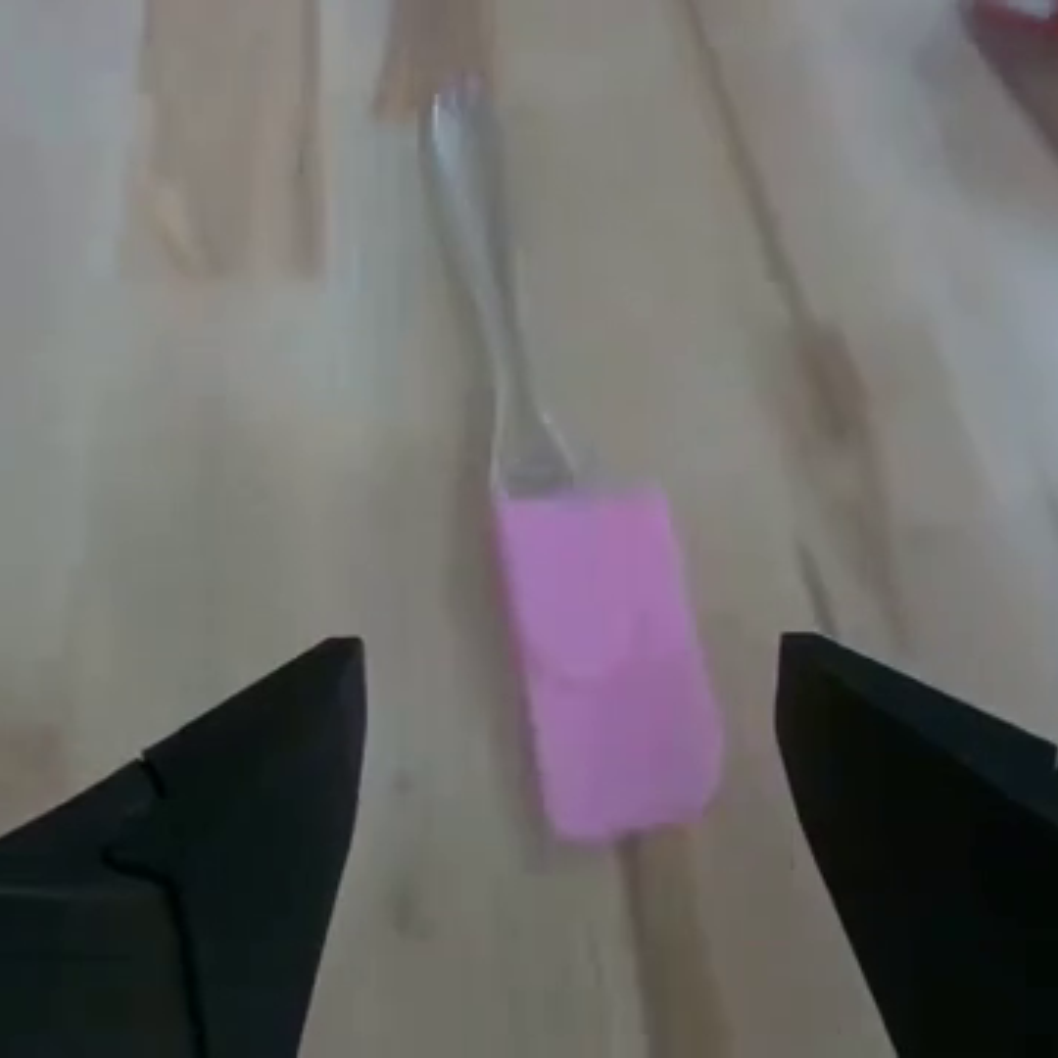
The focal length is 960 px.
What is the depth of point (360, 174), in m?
0.219
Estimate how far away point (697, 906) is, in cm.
15.3
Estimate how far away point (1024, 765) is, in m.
0.074
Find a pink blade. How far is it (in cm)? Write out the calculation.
Pixel: (615, 680)
Opposite edges: (584, 494), (644, 827)
Apparent size = sqrt((644 - 584)**2 + (827 - 494)**2) = 338 px
Physical size ~ 6.0 cm
Depth = focal length * physical size / apparent size = 960 * 6.0 / 338 = 17.0 cm
